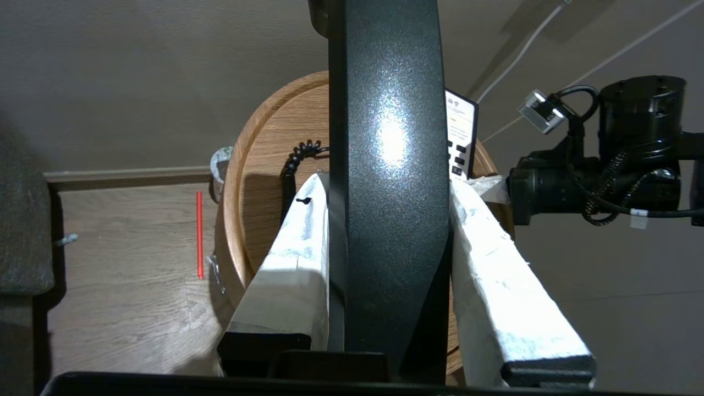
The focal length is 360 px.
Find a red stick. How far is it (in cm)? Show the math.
Pixel: (199, 194)
Edge pixels: (198, 191), (200, 279)
Apparent size = sqrt((200 - 198)^2 + (279 - 191)^2) = 88 px
Real size: about 23.7 cm
Depth = focal length * real size / apparent size = 360 * 23.7 / 88 = 97.0 cm
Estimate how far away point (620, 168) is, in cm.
31.5
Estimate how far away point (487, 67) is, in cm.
70.5
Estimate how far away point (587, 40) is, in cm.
68.4
